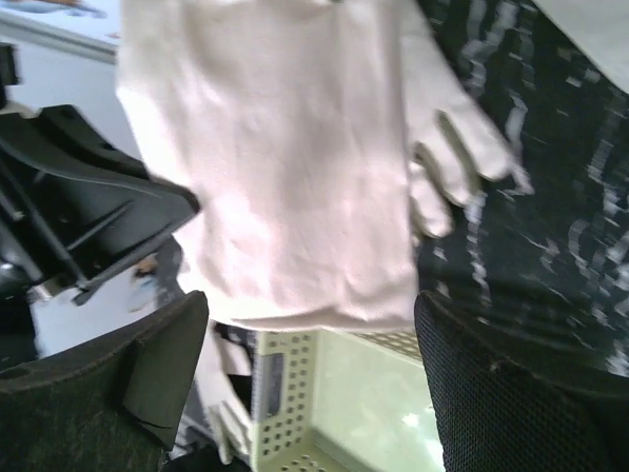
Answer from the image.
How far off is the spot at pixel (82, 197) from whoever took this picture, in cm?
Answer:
about 21.8 cm
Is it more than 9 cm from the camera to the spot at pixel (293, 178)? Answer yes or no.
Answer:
yes
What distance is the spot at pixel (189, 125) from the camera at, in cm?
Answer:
about 19.2 cm
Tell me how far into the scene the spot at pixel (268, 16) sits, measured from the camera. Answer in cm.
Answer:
about 18.8 cm
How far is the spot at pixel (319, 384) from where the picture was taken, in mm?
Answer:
about 507 mm
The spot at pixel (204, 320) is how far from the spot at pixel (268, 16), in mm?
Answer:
about 137 mm
